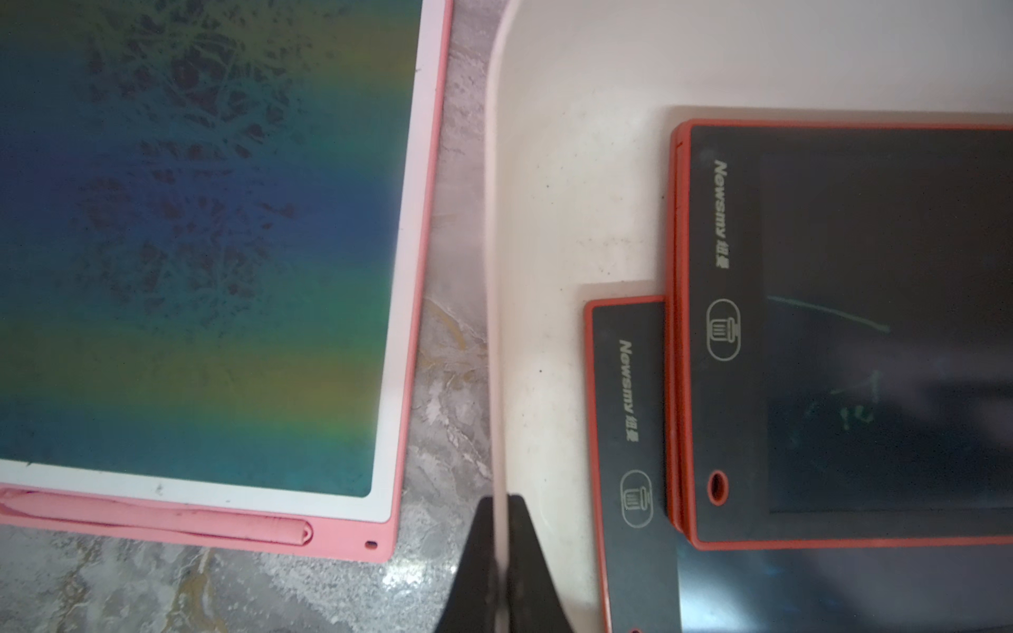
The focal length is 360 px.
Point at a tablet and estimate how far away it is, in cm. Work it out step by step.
Pixel: (839, 326)
Edge pixels: (839, 125), (839, 545)
Span in the image = 545 - 125 = 420 px
Physical span ~ 14.7 cm
Depth = focal length * physical span / span in the image = 360 * 14.7 / 420 = 12.6 cm
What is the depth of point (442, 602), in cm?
14.8
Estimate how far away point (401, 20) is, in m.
0.142
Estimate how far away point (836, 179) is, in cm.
13.4
